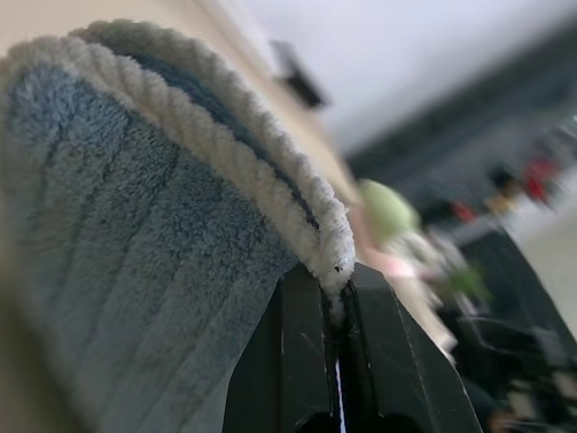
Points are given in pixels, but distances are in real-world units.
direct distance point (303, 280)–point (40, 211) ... 7 cm.
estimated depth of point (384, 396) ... 6 cm.
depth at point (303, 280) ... 8 cm.
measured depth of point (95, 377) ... 12 cm.
